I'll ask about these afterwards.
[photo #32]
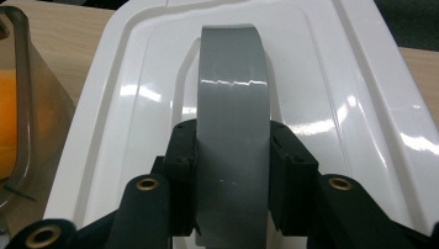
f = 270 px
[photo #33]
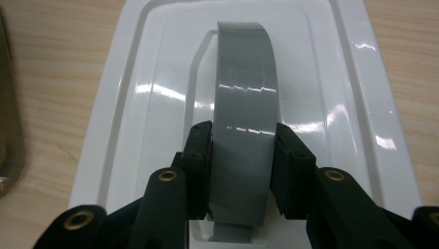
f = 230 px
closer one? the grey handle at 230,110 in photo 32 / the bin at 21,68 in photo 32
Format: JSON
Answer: {"value": "grey handle"}
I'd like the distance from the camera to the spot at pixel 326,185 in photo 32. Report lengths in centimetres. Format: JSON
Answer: {"value_cm": 6.8}
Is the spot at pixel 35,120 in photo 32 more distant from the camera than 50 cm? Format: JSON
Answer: {"value": false}
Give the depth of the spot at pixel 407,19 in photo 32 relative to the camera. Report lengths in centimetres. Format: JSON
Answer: {"value_cm": 129.6}
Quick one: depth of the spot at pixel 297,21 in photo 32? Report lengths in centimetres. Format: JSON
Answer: {"value_cm": 17.1}
